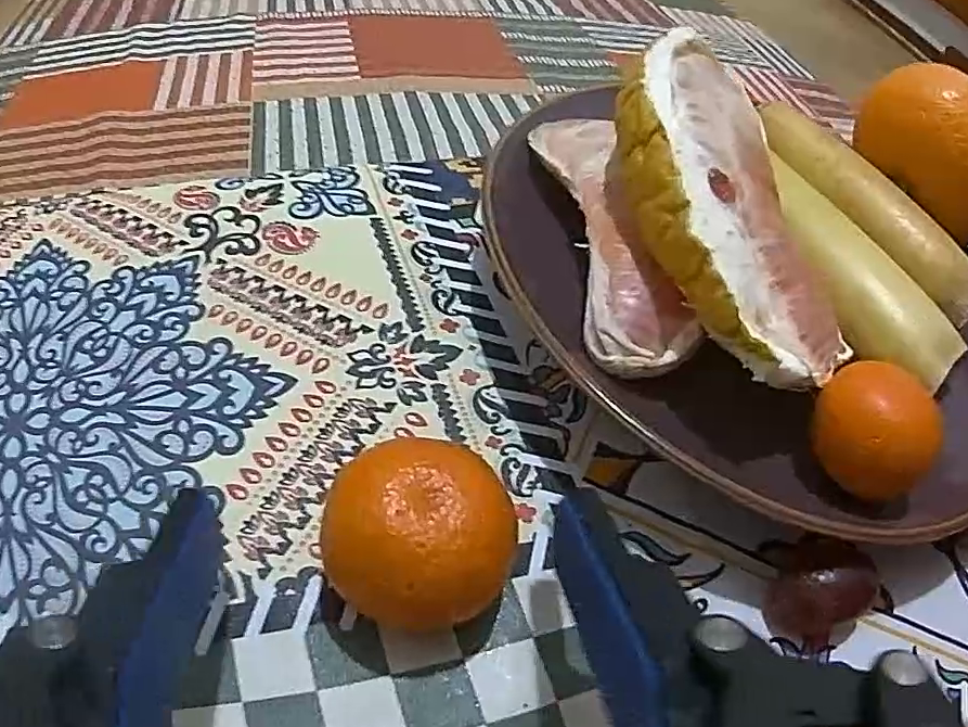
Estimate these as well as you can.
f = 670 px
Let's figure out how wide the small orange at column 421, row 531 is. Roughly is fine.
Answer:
I'd say 3 cm.
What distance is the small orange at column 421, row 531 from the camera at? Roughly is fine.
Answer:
Close to 11 cm.
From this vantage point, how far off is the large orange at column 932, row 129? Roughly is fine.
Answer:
The depth is 15 cm.
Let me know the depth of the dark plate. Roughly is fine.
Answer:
That's 14 cm.
